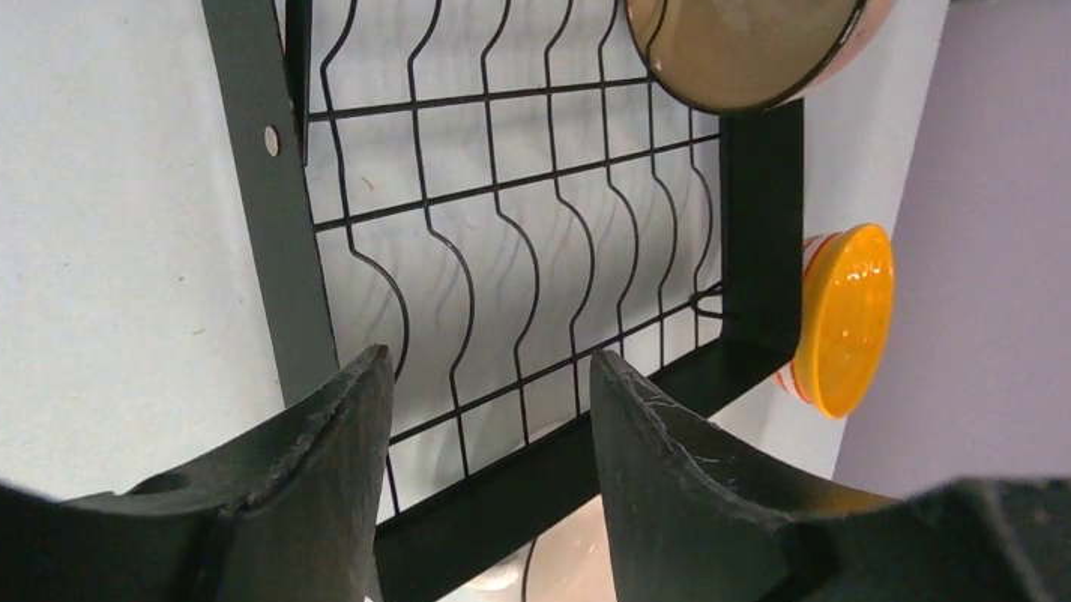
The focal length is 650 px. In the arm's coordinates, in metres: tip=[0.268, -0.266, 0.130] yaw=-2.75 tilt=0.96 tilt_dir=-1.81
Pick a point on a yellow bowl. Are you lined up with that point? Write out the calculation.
Yellow bowl: pixel (850, 281)
Going straight down, the gripper lands at: (281, 298)
Gap right in the image ≈ 0.347 m
Gap up in the image ≈ -0.019 m, ignoring height (the point only appears above the landing spot because of the viewpoint)
Image right, in the arm's axes = (cos(yaw), sin(yaw)) = (cos(-2.75), sin(-2.75)) = (-0.924, -0.382)
Image up, in the arm's axes = (-sin(yaw), cos(yaw)) = (0.382, -0.924)
Move = gap right * image right + gap up * image up = 0.347 * (-0.924, -0.382) + (-0.019) * (0.382, -0.924) = (-0.328, -0.115) m
Goal = tip + move = (0.268, -0.266) + (-0.328, -0.115) = (-0.060, -0.381) m
Length of the move = sqrt((-0.328)^2 + (-0.115)^2) = 0.348 m
Lined up (within 0.02 m)? 0.348 >= 0.02, so no
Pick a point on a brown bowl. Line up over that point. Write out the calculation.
Brown bowl: pixel (757, 2)
Going straight down, the gripper lands at: (281, 298)
Gap right in the image ≈ 0.193 m
Gap up in the image ≈ 0.122 m
Image right, in the arm's axes = (cos(yaw), sin(yaw)) = (cos(-2.75), sin(-2.75)) = (-0.924, -0.382)
Image up, in the arm's axes = (-sin(yaw), cos(yaw)) = (0.382, -0.924)
Move = gap right * image right + gap up * image up = 0.193 * (-0.924, -0.382) + 0.122 * (0.382, -0.924) = (-0.132, -0.186) m
Goal = tip + move = (0.268, -0.266) + (-0.132, -0.186) = (0.136, -0.452) m
Length of the move = sqrt((-0.132)^2 + (-0.186)^2) = 0.228 m
Lined up before the move (within 0.02 m)? 0.228 >= 0.02, so no
